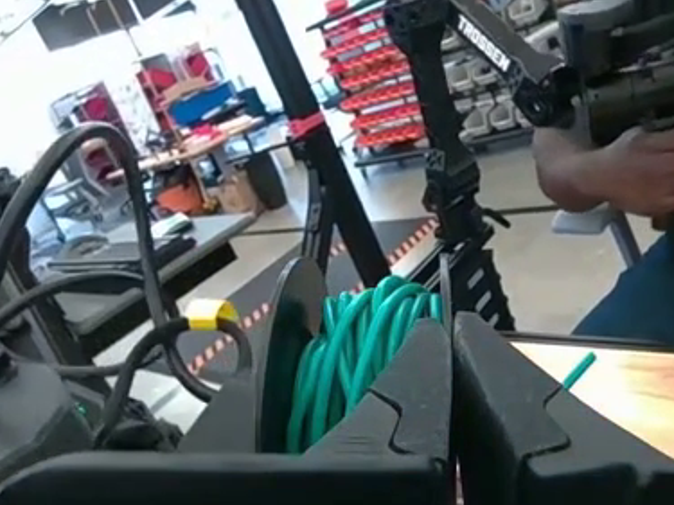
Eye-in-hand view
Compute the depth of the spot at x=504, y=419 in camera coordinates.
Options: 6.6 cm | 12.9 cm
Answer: 6.6 cm
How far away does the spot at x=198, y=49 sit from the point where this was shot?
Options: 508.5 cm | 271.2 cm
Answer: 508.5 cm
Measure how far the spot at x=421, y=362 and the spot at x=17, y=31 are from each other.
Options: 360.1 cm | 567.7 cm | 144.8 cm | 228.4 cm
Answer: 567.7 cm
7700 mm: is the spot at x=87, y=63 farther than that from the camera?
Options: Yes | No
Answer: No
